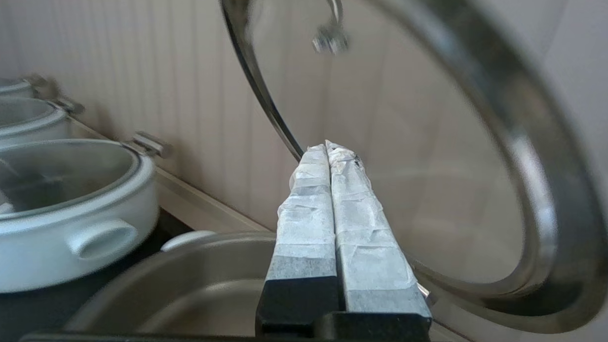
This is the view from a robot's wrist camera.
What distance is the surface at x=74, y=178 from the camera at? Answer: 60.4 centimeters, roughly.
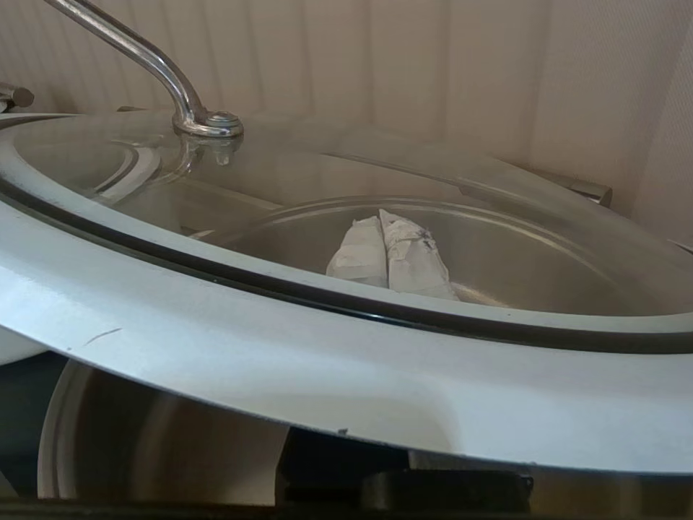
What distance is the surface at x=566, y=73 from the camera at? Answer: 32.8 centimeters, roughly.
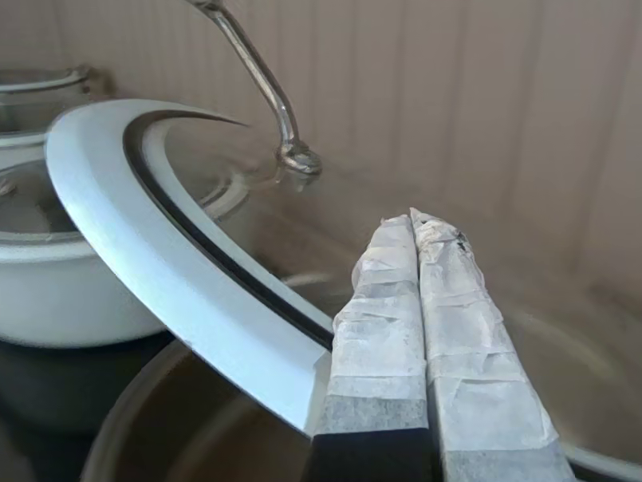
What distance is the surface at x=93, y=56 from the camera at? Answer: 125.7 centimeters, roughly.
